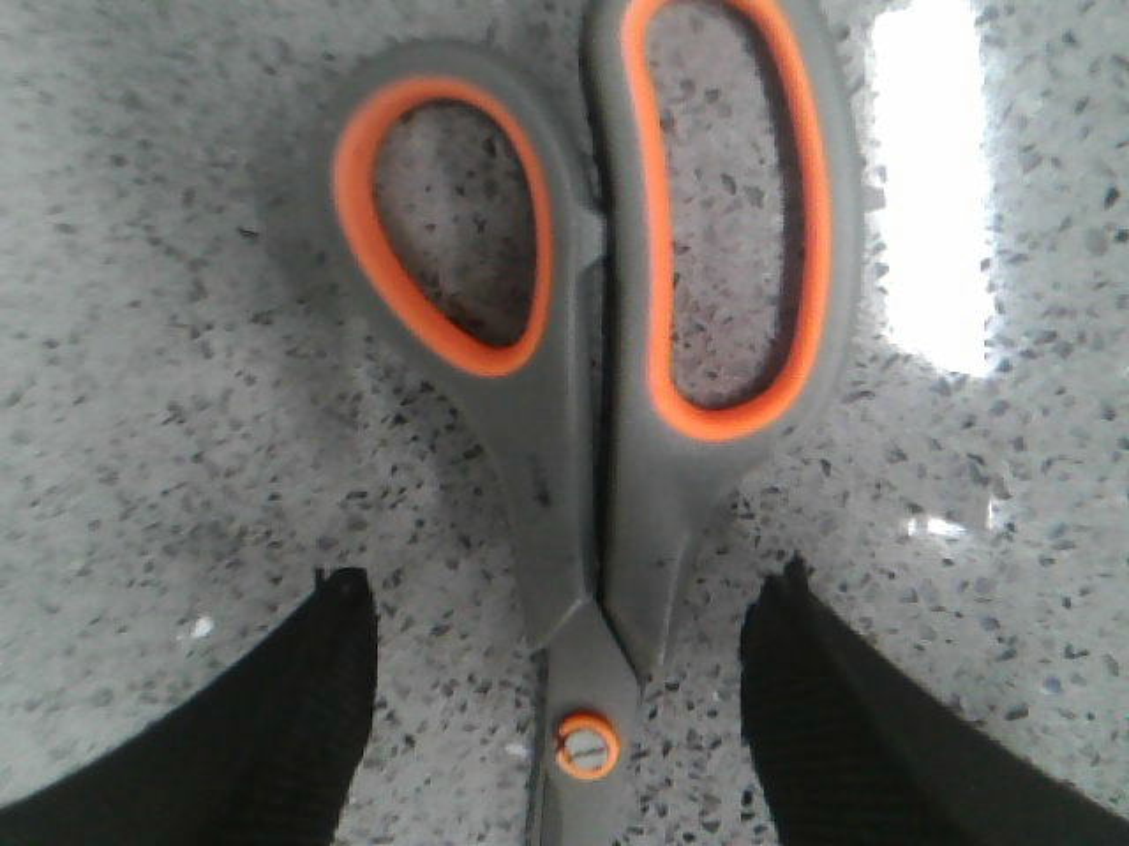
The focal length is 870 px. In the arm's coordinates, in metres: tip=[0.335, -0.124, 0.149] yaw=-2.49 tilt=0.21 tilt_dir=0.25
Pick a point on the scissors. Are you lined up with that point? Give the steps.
Scissors: pixel (605, 520)
Going straight down, the gripper lands at: (583, 572)
Gap right in the image ~ 0.002 m
Gap up in the image ~ 0.008 m
Image right, in the arm's axes = (cos(yaw), sin(yaw)) = (cos(-2.49), sin(-2.49)) = (-0.795, -0.606)
Image up, in the arm's axes = (-sin(yaw), cos(yaw)) = (0.606, -0.795)
Move = gap right * image right + gap up * image up = 0.002 * (-0.795, -0.606) + 0.008 * (0.606, -0.795) = (0.003, -0.008) m
New position = tip + move = (0.335, -0.124) + (0.003, -0.008) = (0.338, -0.132) m
Length of the move = sqrt(0.003**2 + (-0.008)**2) = 0.009 m
Lined up (within 0.02 m)? 0.009 < 0.02, so yes
